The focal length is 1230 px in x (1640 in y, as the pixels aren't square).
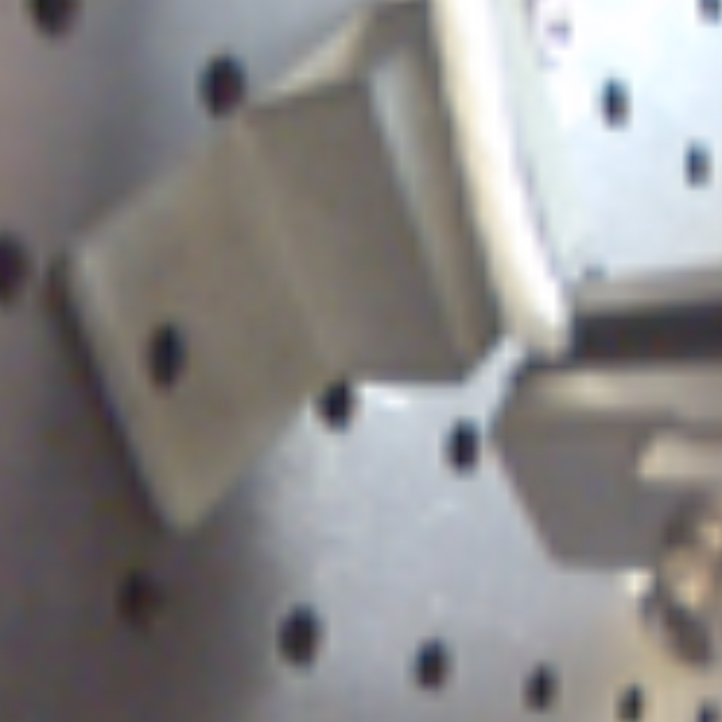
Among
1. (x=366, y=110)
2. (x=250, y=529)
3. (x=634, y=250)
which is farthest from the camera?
(x=634, y=250)

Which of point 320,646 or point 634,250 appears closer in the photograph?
point 320,646

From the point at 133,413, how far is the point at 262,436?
0.061ft

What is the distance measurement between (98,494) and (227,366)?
0.020 metres

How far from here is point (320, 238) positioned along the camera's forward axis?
0.498 feet

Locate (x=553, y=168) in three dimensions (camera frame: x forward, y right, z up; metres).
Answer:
(0.152, 0.024, 0.018)

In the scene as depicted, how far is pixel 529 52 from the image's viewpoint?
150 mm

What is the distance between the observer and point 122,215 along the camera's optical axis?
14.2 centimetres

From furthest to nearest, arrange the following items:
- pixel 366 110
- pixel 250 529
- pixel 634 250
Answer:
pixel 634 250 > pixel 250 529 > pixel 366 110

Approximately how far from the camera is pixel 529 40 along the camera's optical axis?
0.493 feet

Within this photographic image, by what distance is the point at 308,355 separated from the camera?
160 millimetres

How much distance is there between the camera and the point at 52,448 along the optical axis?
0.140 m

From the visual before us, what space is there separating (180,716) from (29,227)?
0.164 ft

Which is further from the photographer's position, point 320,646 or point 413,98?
point 320,646

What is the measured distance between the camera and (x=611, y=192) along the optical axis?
204mm

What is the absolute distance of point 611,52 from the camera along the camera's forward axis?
8.04 inches

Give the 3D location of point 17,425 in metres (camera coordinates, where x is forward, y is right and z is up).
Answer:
(0.137, -0.040, -0.005)

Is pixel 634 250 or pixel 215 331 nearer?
pixel 215 331

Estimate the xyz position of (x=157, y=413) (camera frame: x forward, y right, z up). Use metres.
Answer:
(0.146, -0.024, -0.005)

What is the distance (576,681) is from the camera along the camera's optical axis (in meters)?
0.200

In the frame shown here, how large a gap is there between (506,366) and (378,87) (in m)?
0.062

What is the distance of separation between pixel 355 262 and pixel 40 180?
1.51 inches

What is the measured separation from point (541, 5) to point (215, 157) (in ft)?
0.196
